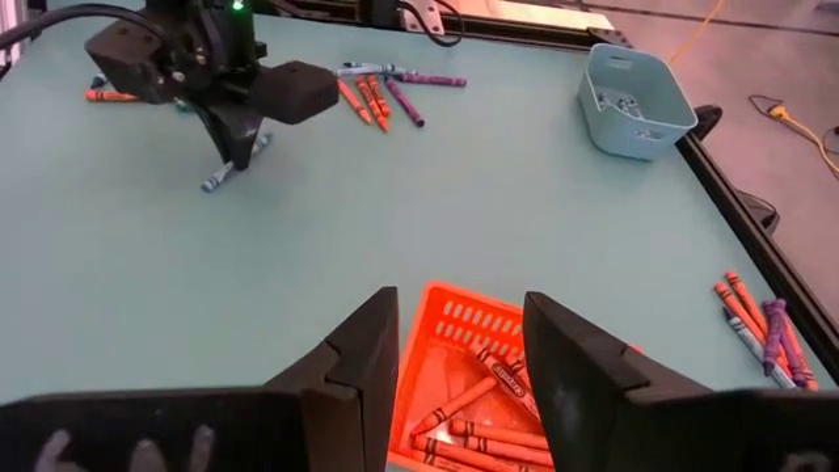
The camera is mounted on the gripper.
Would a leftward swipe starting at the purple crayon @ column 400, row 97, as seen by the camera, head toward the blue-grey crayon @ column 223, row 175?
yes
Suppose the blue-grey crayon @ column 223, row 175 is rotated so it points at the purple crayon @ column 400, row 97. Does it then point left or right in the camera's view?
right
